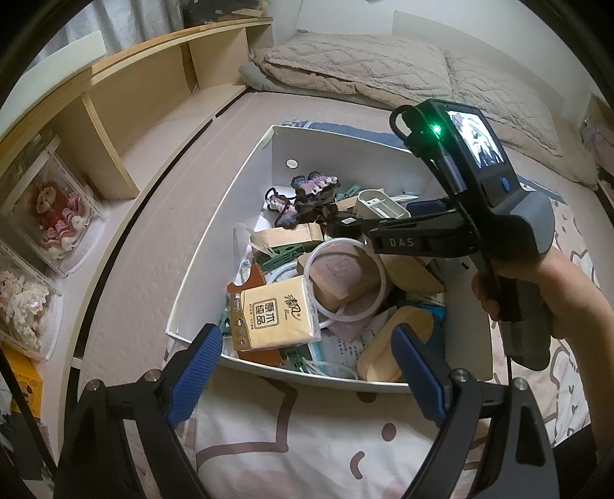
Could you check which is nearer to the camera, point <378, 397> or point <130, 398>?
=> Point <130, 398>
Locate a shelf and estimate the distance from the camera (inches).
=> <134, 96>, 17.0 inches
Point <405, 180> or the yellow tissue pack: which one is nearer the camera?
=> The yellow tissue pack
